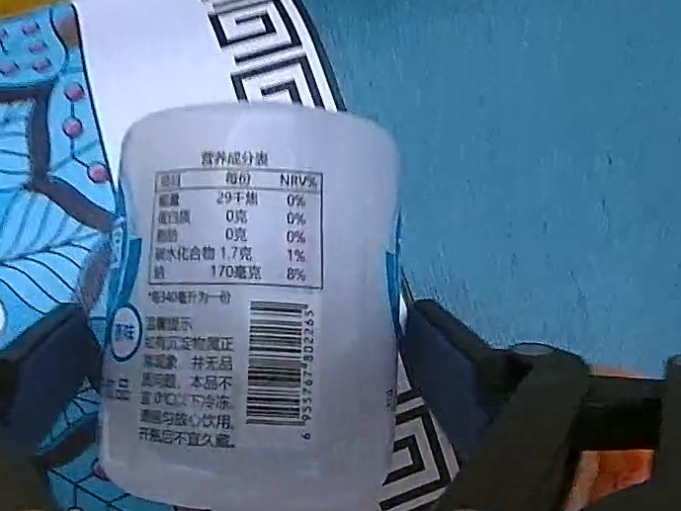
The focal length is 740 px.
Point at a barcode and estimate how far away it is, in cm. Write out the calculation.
Pixel: (277, 326)
Edge pixels: (274, 424), (279, 301)
Span in pixels = √((279 − 274)² + (424 − 301)²) = 123 px
Physical span ≈ 2.1 cm
Depth = focal length × physical span / span in pixels = 740 × 2.1 / 123 = 12.6 cm
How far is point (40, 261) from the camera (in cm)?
18.5
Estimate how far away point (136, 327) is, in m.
0.127
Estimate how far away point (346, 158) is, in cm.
13.4
